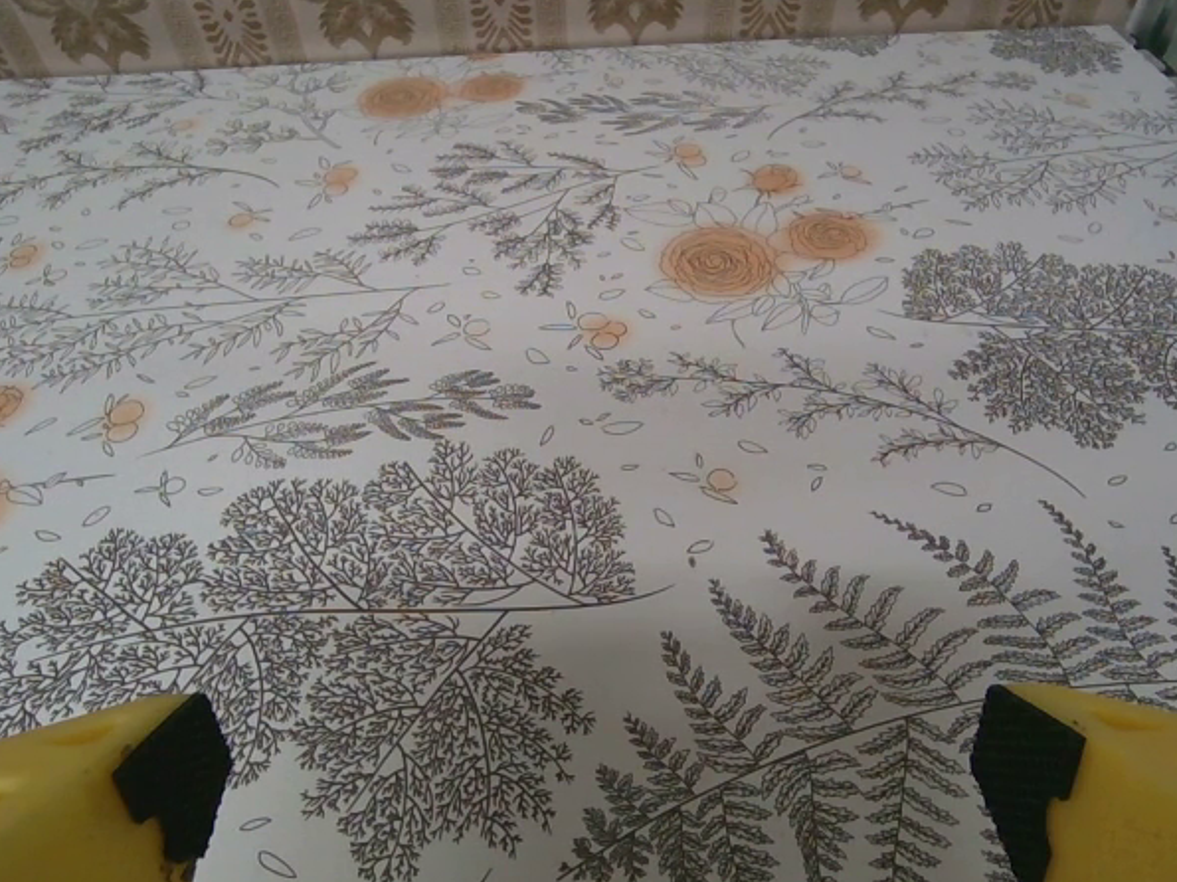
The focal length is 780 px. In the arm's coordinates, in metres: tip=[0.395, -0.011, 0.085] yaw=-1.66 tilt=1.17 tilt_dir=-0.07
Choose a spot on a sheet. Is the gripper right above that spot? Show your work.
Sheet: pixel (598, 447)
Going straight down, the gripper lands at: (616, 871)
Error right in the image ~ -0.001 m
Error up in the image ~ 0.104 m
Image right, in the arm's axes = (cos(yaw), sin(yaw)) = (cos(-1.66), sin(-1.66)) = (-0.089, -0.996)
Image up, in the arm's axes = (-sin(yaw), cos(yaw)) = (0.996, -0.089)
Move = error right * image right + error up * image up = -0.001 * (-0.089, -0.996) + 0.104 * (0.996, -0.089) = (0.104, -0.008) m
Goal = tip + move = (0.395, -0.011) + (0.104, -0.008) = (0.499, -0.019) m
Length of the move = sqrt(0.104**2 + (-0.008)**2) = 0.104 m
Lined up (within 0.02 m)? 0.104 >= 0.02, so no
